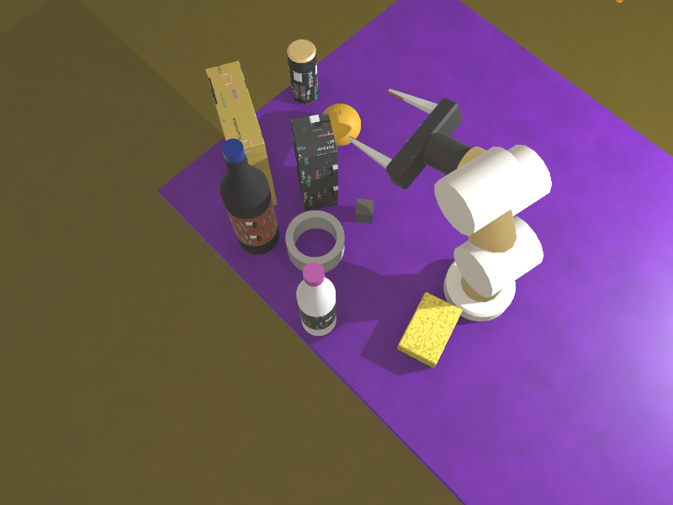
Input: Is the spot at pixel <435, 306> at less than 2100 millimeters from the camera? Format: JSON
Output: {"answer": true}
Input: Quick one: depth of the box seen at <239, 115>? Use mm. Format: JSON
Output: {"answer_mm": 999}
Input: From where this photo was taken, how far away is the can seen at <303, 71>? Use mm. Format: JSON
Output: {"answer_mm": 1162}
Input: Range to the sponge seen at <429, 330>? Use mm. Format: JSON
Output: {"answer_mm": 1051}
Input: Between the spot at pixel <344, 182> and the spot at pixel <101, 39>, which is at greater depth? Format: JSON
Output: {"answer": "spot at pixel <101, 39>"}
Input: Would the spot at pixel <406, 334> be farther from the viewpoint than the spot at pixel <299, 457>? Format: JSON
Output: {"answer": false}
